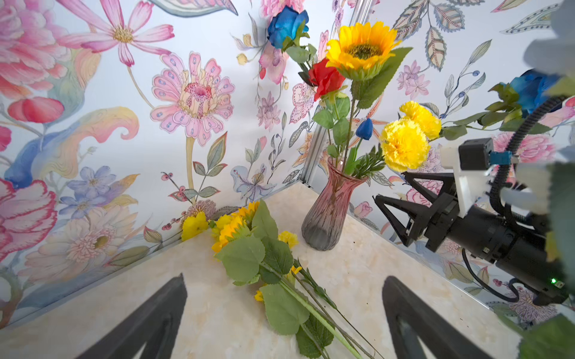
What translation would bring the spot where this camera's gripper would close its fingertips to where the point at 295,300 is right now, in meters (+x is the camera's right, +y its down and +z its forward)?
(0.018, 0.154, 0.256)

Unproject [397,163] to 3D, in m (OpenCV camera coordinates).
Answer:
(0.157, -0.015, 0.282)

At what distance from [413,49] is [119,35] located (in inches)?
25.64

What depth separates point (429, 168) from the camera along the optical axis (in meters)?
0.593

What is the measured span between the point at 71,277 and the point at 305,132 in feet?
2.076

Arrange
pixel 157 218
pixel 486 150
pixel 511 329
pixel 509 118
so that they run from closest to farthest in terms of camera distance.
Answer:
pixel 486 150 → pixel 509 118 → pixel 157 218 → pixel 511 329

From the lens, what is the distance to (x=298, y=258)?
461mm

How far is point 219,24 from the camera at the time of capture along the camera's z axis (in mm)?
321

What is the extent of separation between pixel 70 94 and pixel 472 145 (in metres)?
0.466

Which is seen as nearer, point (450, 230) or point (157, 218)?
point (450, 230)

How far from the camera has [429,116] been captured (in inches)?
12.31

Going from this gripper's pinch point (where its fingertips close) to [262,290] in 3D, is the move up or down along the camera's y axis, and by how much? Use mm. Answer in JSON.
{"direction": "down", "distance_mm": 133}

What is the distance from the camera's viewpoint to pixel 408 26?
543mm

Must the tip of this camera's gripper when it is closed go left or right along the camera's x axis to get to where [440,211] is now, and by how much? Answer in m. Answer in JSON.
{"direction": "right", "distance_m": 0.205}

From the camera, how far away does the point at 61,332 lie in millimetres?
280

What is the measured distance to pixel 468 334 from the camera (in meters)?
0.437

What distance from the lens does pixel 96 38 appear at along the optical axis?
8.90 inches

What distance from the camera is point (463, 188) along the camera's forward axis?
0.250 m

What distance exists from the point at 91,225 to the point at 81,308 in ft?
0.389

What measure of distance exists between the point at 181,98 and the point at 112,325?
1.114 ft

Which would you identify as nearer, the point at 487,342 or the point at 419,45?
the point at 487,342

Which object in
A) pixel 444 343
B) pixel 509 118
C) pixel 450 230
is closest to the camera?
pixel 444 343

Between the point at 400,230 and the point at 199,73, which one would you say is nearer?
the point at 400,230

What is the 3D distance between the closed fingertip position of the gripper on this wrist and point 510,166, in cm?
29.9

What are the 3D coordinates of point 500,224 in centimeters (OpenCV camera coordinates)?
(26.9, 5.8, 25.1)

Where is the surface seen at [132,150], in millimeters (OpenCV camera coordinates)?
(-231, -35, 306)

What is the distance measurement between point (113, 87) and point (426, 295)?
724 millimetres
